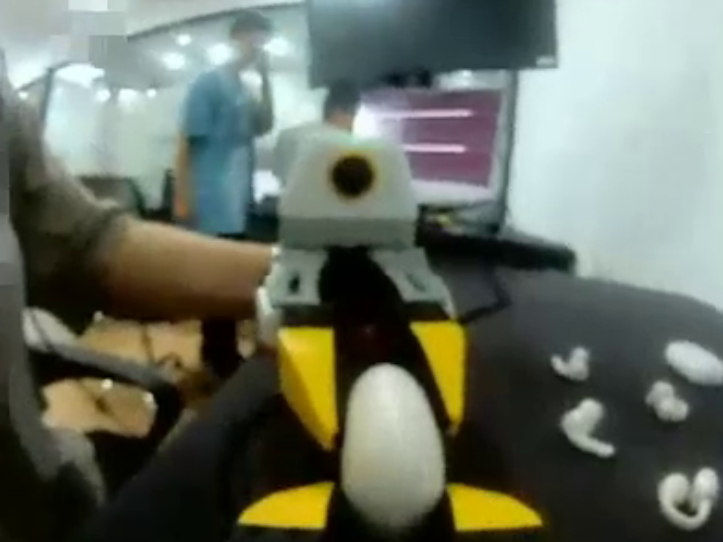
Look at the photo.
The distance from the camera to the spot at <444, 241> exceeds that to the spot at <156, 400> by 77.9 cm.
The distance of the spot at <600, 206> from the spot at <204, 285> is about 119.9 cm.
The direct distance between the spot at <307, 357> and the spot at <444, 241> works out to 115.2 cm.
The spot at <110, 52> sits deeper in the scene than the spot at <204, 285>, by 237.3 cm.
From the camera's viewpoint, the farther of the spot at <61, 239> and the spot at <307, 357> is the spot at <61, 239>.
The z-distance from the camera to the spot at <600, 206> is 108.1 cm.
